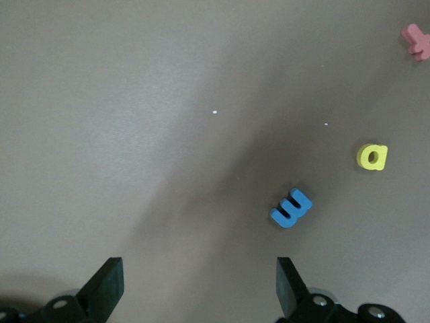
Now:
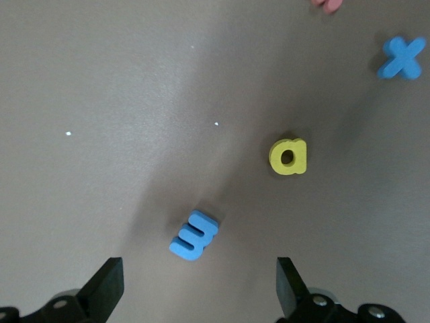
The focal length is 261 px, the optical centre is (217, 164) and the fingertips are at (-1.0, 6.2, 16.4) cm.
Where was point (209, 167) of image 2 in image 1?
[312, 156]
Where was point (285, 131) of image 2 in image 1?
[372, 138]
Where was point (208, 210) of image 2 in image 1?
[305, 189]
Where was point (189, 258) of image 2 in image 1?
[284, 225]
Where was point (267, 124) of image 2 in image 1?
[360, 130]
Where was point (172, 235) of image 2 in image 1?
[273, 205]
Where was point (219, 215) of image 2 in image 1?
[312, 194]
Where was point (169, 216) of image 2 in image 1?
[273, 189]
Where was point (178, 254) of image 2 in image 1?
[276, 220]
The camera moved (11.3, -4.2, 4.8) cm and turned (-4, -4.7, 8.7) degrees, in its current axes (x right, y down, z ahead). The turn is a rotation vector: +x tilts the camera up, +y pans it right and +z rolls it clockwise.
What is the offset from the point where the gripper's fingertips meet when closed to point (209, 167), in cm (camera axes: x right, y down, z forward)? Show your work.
Match in image 1: (312, 156)
Lens distortion: small
With the camera's turn undone = (312, 156) rotated by (4, 4.7, -8.7) degrees = (334, 121)
Disparity in x = 334 - 209 = 125 px
Pixels from centre = 334 - 217 = 117 px
Depth = (focal length * move right - pixels from centre * move ahead) / disparity = (261 * 11.3 - 117 * 4.8) / 125 = (2949.3 - 561.6) / 125 = 2387.7 / 125 = 19.1 cm
Right of the camera = (x - centre x) * depth / focal length = (209 - 217) * 19.1 / 261 = -0.6 cm
Down from the camera = (y - centre y) * depth / focal length = (167 - 164) * 19.1 / 261 = 0.2 cm
From the fingertips = (right, down, depth) - fingertips = (-0.6, 0.2, 19.1) - (-1.0, 6.2, 16.4) = (0.4, -6.0, 2.7) cm
Would the fingertips close on that exact spot? no
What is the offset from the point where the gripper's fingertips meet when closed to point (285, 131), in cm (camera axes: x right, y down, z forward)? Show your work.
Match in image 1: (372, 138)
Lens distortion: small
With the camera's turn undone = (372, 138) rotated by (4, 4.7, -8.7) degrees = (397, 91)
Disparity in x = 397 - 285 = 112 px
Pixels from centre = 397 - 217 = 180 px
Depth = (focal length * move right - pixels from centre * move ahead) / disparity = (261 * 11.3 - 180 * 4.8) / 112 = (2949.3 - 864) / 112 = 2085.3 / 112 = 18.6 cm
Right of the camera = (x - centre x) * depth / focal length = (285 - 217) * 18.6 / 261 = 4.8 cm
Down from the camera = (y - centre y) * depth / focal length = (131 - 164) * 18.6 / 261 = -2.4 cm
From the fingertips = (right, down, depth) - fingertips = (4.8, -2.4, 18.6) - (-1.0, 6.2, 16.4) = (5.8, -8.6, 2.2) cm
Would the fingertips close on that exact spot? no
